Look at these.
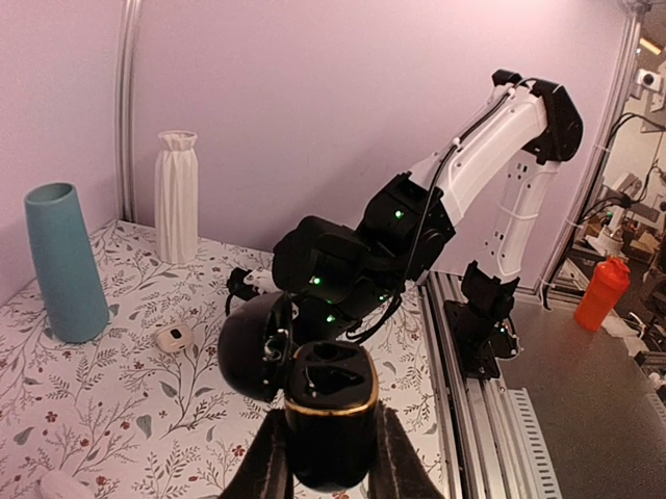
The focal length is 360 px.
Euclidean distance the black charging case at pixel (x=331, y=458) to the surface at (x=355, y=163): 64.8 cm
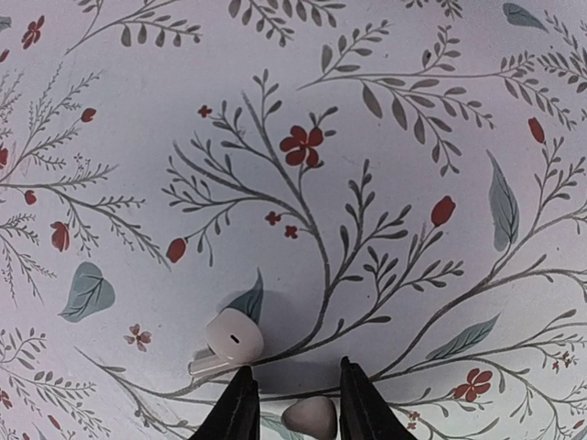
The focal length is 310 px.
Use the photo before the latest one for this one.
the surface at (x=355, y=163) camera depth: 68.3 cm
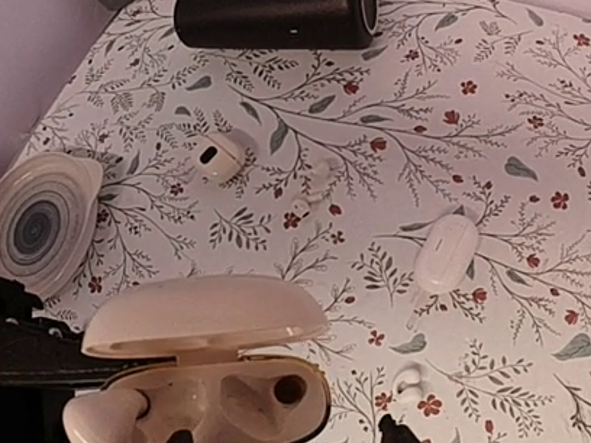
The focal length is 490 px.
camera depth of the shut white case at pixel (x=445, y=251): 36.6 cm
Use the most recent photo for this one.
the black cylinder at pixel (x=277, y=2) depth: 45.1 cm
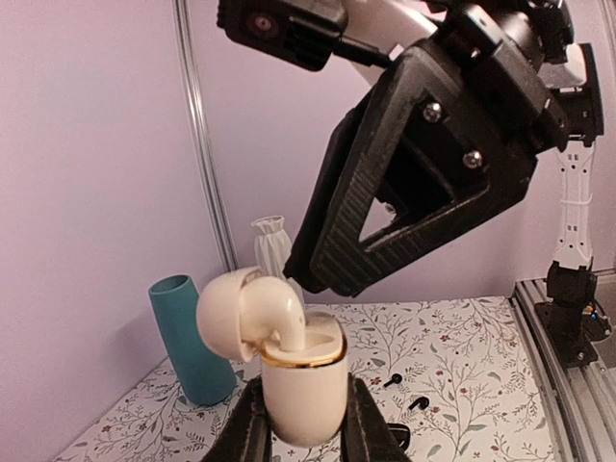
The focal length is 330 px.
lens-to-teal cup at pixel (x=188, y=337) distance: 45.5 cm
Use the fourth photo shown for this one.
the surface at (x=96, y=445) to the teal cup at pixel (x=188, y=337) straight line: 26.5 cm
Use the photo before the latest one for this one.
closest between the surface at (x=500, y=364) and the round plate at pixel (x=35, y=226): the surface at (x=500, y=364)
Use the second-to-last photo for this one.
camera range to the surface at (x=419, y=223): 40.4 cm
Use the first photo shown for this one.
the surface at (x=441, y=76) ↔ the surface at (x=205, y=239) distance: 58.0 cm
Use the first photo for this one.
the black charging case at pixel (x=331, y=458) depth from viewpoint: 7.1 cm
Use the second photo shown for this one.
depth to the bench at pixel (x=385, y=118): 8.9 cm
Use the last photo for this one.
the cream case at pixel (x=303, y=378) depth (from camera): 6.9 cm
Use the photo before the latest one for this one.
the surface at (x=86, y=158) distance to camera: 50.5 cm
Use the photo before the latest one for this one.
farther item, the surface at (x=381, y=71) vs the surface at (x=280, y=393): the surface at (x=381, y=71)
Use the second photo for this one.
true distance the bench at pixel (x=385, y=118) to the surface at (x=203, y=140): 5.6 cm
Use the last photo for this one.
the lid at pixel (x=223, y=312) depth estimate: 7.5 cm
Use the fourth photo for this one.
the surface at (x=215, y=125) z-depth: 80.1 cm
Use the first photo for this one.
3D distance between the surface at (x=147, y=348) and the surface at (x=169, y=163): 29.6 cm
